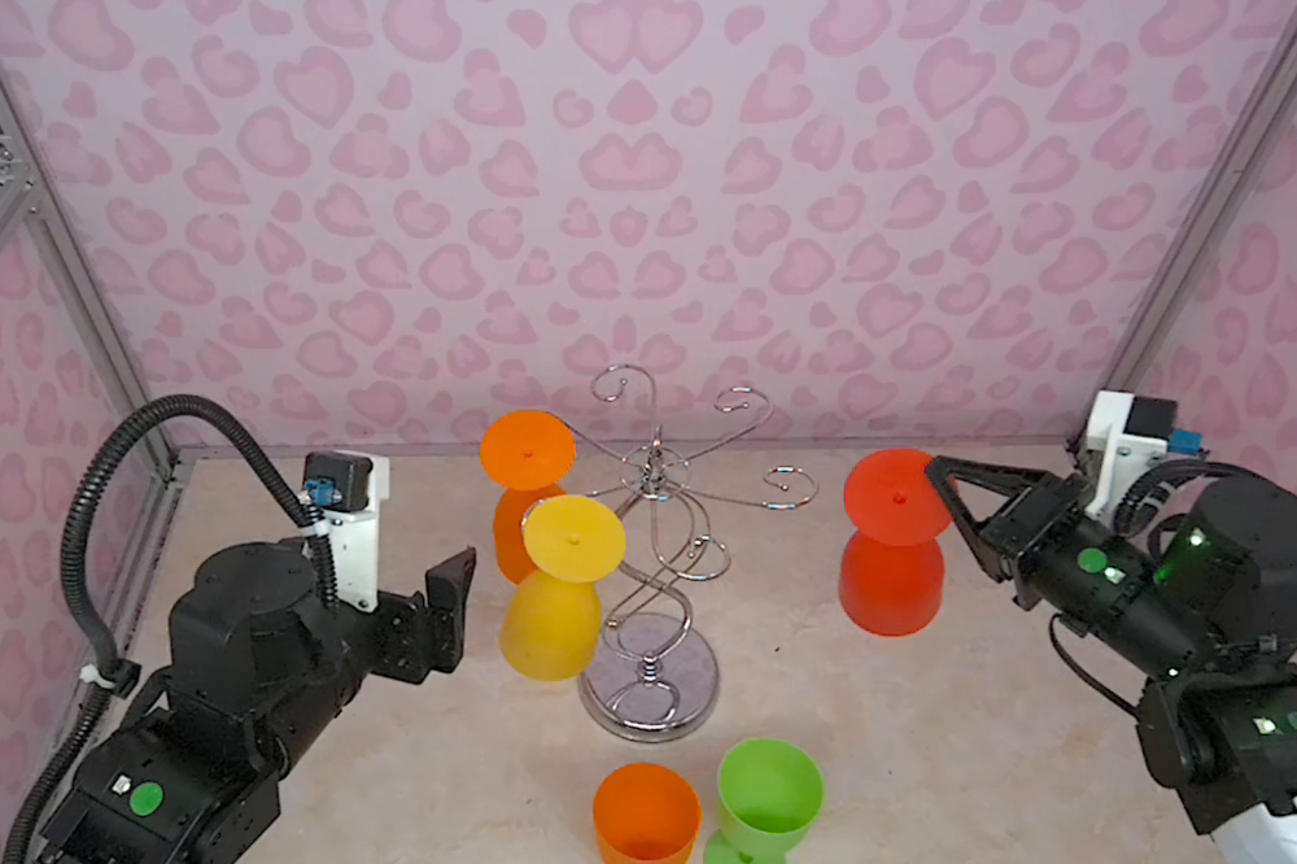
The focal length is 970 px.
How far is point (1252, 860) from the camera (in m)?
0.476
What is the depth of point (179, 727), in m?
0.493
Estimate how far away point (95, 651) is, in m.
0.487
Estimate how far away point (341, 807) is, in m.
0.936
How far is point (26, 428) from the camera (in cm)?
99.4
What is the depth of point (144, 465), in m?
1.255
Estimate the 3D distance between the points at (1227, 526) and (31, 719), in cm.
104.4
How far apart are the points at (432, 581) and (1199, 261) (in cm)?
92.3
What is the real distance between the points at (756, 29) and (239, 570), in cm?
71.1
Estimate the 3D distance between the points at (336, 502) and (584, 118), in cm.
57.8
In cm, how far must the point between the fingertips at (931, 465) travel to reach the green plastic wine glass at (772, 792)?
32.0
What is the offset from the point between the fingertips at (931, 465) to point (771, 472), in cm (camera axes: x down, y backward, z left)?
0.1, -7.8, 9.4
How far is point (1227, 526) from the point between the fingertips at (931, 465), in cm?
20.1
